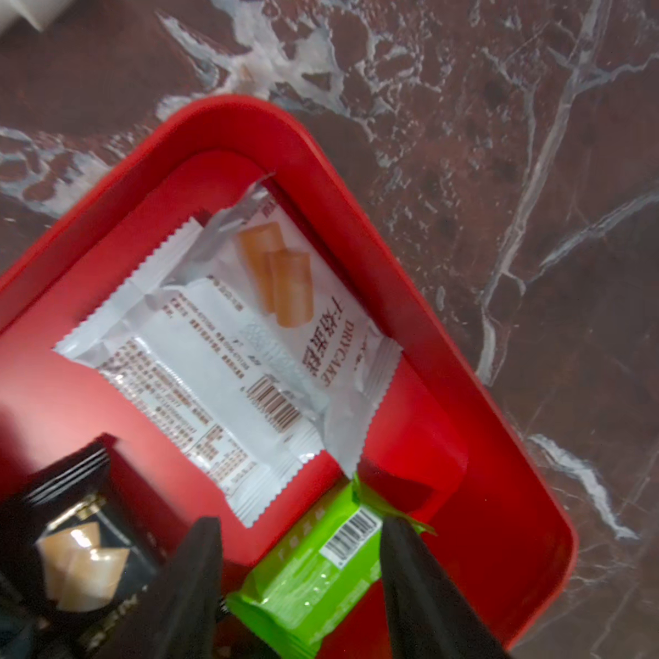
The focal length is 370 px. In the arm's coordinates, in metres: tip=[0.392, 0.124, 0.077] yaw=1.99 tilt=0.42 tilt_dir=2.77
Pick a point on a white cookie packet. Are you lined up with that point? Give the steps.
White cookie packet: at (232, 366)
Spot straight below the gripper: (265, 449)
Offset right in the image ≈ -0.012 m
Offset up in the image ≈ 0.032 m
Image right, in the arm's axes = (cos(yaw), sin(yaw)) = (cos(1.99), sin(1.99)) = (-0.407, 0.913)
Image up, in the arm's axes = (-sin(yaw), cos(yaw)) = (-0.913, -0.407)
Move = offset right × image right + offset up × image up = -0.012 × (-0.407, 0.913) + 0.032 × (-0.913, -0.407) = (-0.024, -0.024) m
Goal = tip + move = (0.392, 0.124) + (-0.024, -0.024) = (0.368, 0.100) m
Distance to move = √((-0.024)² + (-0.024)²) = 0.034 m
Lined up (within 0.02 m)? 0.034 ≥ 0.02, so no
